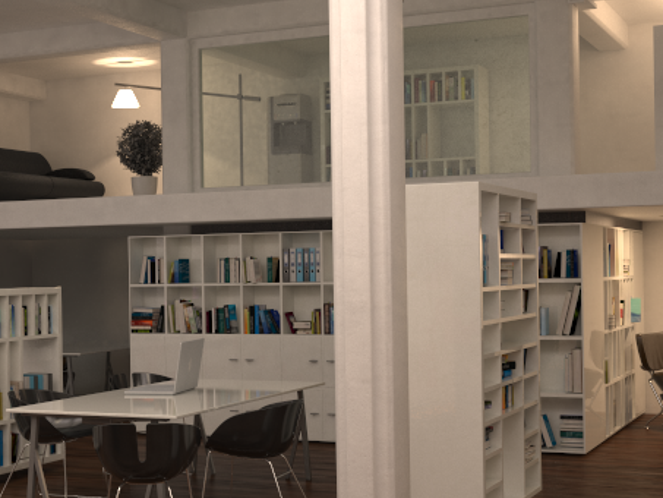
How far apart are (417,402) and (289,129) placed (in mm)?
6424

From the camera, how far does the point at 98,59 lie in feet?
64.8

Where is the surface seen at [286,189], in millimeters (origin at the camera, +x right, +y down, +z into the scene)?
(-526, -678, 14905)

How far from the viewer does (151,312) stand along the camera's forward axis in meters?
16.1

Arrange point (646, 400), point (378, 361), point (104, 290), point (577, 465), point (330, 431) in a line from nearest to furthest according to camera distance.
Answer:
point (378, 361), point (577, 465), point (330, 431), point (646, 400), point (104, 290)

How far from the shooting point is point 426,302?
33.9 ft

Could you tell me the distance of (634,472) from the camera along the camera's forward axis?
42.9 feet

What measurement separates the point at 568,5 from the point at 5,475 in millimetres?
7929

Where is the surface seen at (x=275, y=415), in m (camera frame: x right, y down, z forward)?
(-0.44, 1.30, 10.10)

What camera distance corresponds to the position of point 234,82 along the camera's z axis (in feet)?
53.6

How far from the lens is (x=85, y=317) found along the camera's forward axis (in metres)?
21.5

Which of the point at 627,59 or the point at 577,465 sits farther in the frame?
the point at 627,59

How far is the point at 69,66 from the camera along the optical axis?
66.8 feet

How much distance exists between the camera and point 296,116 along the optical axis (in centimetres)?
1604

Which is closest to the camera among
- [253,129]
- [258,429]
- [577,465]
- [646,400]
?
[258,429]

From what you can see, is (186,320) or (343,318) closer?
(343,318)

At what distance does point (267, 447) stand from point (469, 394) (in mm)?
1622

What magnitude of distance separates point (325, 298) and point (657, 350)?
4488mm

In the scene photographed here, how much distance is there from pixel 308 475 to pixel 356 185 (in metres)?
4.71

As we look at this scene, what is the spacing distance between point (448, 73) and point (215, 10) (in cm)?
309

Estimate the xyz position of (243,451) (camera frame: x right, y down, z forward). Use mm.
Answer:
(-691, 1593, 10150)

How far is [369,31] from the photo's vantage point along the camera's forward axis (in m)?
8.76

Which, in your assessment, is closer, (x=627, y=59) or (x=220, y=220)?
(x=220, y=220)
